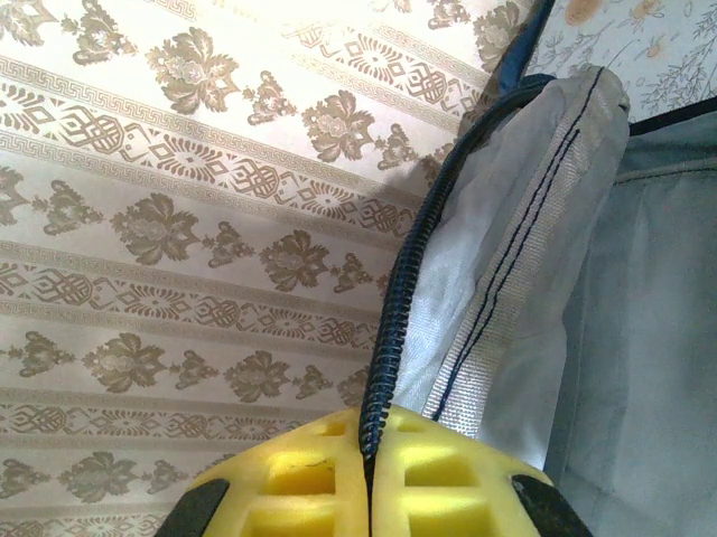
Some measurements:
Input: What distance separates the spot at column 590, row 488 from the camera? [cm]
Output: about 24.2 centimetres
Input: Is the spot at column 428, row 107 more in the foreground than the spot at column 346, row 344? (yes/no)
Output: yes
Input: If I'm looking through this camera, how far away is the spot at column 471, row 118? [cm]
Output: about 46.5 centimetres
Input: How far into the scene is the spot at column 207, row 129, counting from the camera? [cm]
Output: about 38.3 centimetres
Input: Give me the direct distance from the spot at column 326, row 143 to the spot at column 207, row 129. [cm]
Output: about 10.9 centimetres
